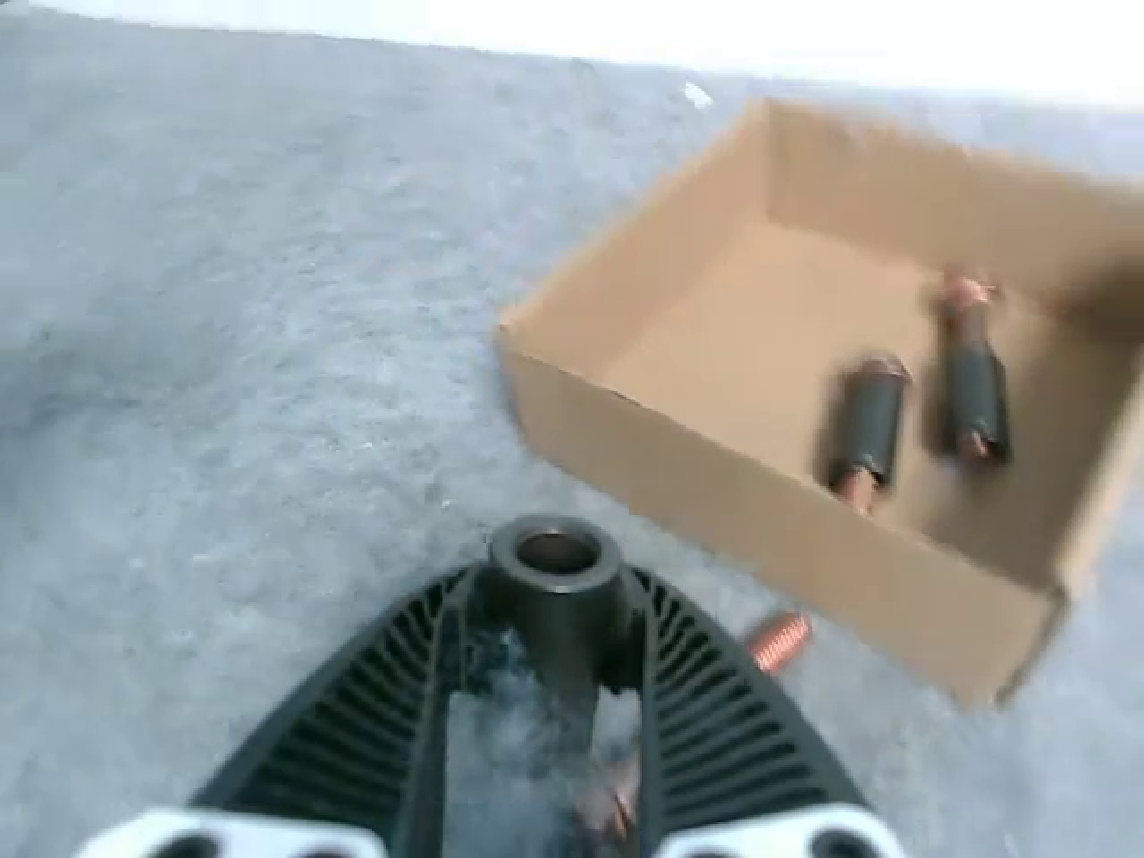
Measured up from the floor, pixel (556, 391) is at 0.039 m.
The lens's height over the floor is 0.190 m.
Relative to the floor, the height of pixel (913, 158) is 0.043 m.
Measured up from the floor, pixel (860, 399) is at 0.018 m.
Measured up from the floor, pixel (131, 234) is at 0.000 m.
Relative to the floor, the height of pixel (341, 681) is 0.105 m.
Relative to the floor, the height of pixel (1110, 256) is 0.026 m.
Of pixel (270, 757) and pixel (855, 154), pixel (270, 757) is higher.
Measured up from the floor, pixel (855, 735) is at 0.000 m.
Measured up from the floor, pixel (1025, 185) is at 0.043 m.
